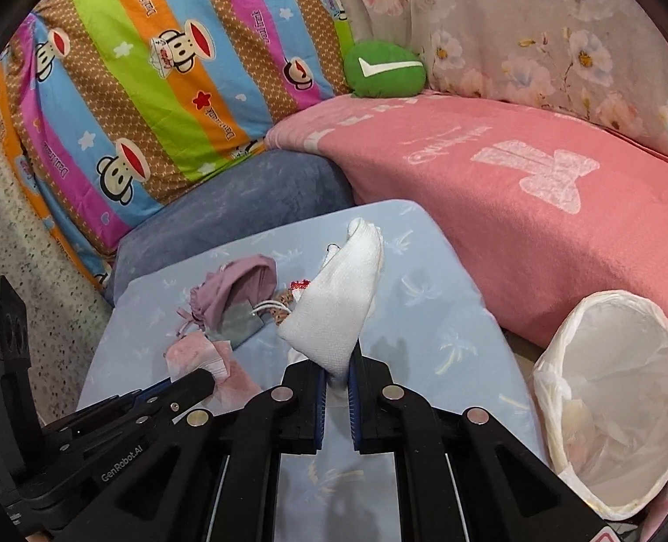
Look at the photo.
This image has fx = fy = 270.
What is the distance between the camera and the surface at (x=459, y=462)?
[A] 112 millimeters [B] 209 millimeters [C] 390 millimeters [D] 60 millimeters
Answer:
[D]
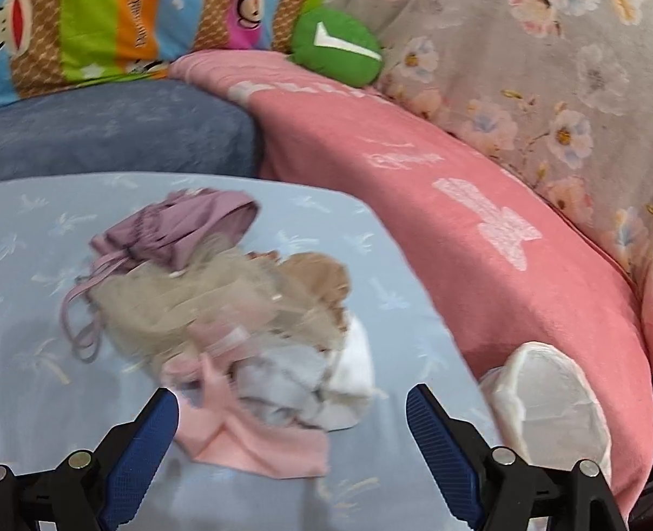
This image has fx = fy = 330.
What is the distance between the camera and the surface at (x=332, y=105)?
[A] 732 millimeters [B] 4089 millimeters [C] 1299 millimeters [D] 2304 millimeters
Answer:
[A]
